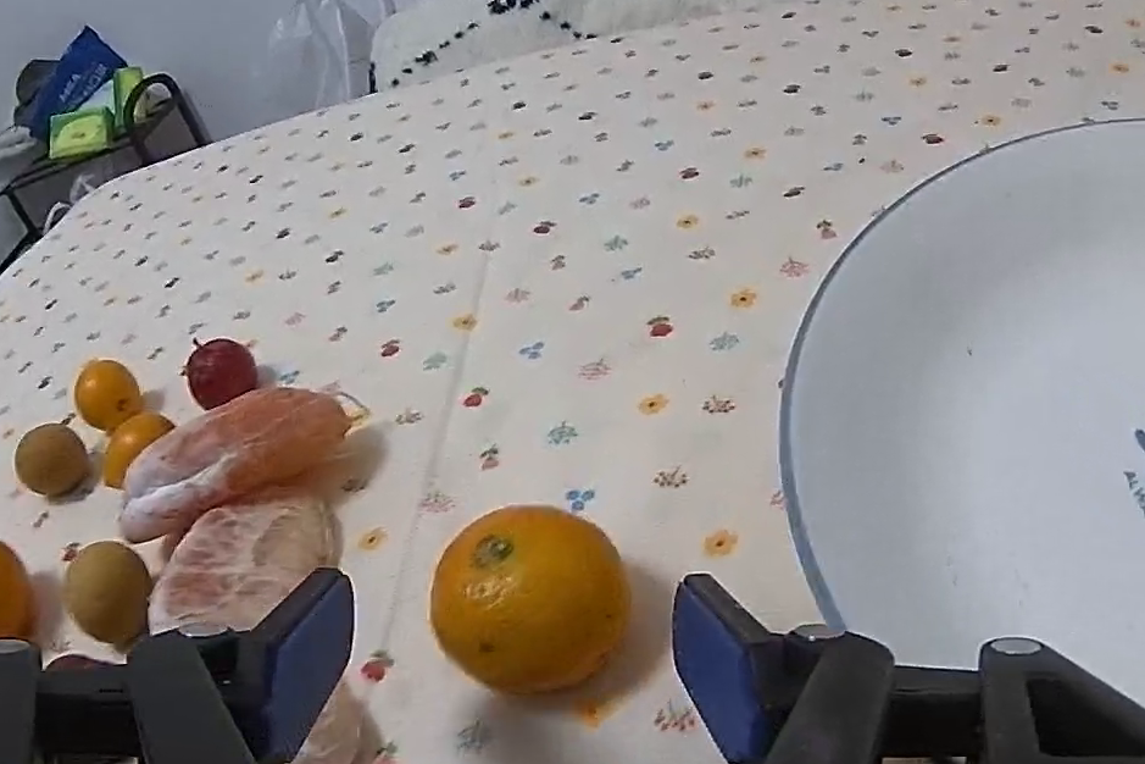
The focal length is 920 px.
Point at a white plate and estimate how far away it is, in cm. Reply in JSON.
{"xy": [1083, 311], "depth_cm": 19.5}
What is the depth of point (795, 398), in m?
0.169
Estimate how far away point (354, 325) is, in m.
0.313
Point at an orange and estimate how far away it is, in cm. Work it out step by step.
Pixel: (528, 592)
Edge pixels: (431, 599), (628, 599)
Apparent span = 628 - 431 = 197 px
Real span ≈ 3.9 cm
Distance = focal length * real span / apparent span = 920 * 3.9 / 197 = 18.2 cm
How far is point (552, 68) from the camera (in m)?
0.439
